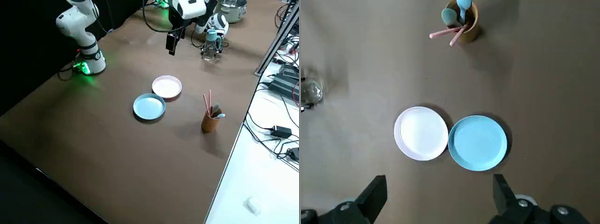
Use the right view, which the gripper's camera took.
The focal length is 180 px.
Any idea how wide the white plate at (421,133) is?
About 186 mm, judging by the image.
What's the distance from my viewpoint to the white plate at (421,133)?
The white plate at (421,133) sits about 604 mm away.
